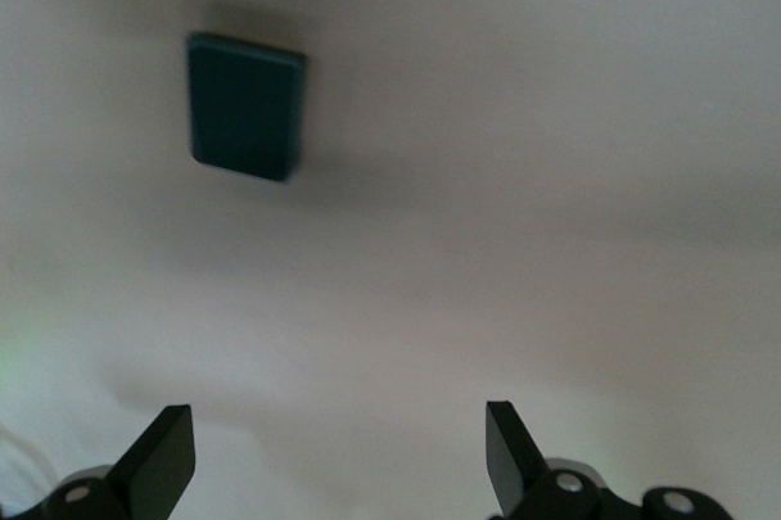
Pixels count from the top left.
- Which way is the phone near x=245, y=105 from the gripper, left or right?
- Left.
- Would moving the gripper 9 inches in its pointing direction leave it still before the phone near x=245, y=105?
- No.
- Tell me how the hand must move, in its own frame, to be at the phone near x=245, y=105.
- 2.5 inches to the left, then 4.7 inches up, then 6.0 inches forward.
